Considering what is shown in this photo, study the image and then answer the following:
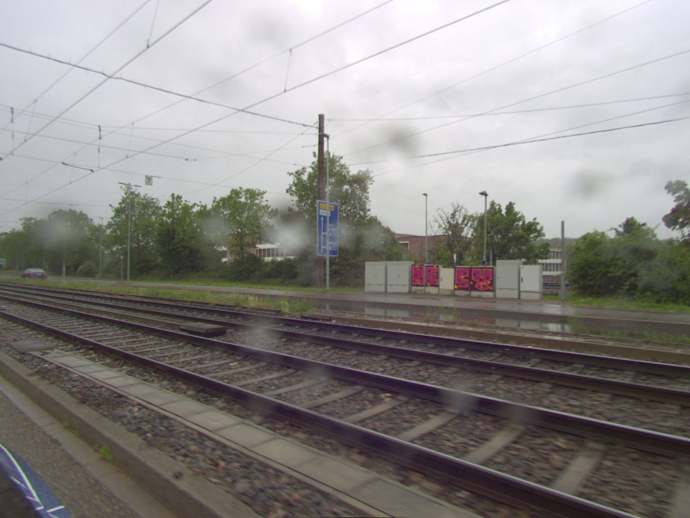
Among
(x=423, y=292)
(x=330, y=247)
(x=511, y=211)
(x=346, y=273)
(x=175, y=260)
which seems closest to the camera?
(x=423, y=292)

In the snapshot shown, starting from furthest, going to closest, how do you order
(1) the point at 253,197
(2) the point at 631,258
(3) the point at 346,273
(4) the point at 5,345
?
1. (1) the point at 253,197
2. (3) the point at 346,273
3. (2) the point at 631,258
4. (4) the point at 5,345

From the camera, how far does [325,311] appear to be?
547 inches

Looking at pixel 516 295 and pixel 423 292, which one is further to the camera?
pixel 423 292

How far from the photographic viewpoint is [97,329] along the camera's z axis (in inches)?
432

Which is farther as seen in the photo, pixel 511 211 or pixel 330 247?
pixel 511 211

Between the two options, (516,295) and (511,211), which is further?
(511,211)

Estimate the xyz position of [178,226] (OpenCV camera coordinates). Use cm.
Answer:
(-2197, -415, 5771)

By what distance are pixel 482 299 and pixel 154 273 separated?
55.8 m

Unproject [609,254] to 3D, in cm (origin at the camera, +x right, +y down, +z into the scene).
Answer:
(1102, -19, 1754)

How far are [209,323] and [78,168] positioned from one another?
11.8 m

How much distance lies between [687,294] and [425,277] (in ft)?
34.2

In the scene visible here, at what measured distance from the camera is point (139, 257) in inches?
2634

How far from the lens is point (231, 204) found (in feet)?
160

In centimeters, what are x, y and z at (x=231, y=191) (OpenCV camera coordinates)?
(-1346, -773, 5170)

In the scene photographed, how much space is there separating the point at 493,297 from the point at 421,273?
400cm

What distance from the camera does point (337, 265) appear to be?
4511 cm

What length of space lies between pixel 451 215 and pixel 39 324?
1735 inches

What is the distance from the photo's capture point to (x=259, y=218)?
50788 mm

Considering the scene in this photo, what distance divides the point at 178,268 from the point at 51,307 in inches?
1795

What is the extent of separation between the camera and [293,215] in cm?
4981

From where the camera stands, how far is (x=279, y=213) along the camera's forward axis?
54.6 m

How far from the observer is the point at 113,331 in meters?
10.5
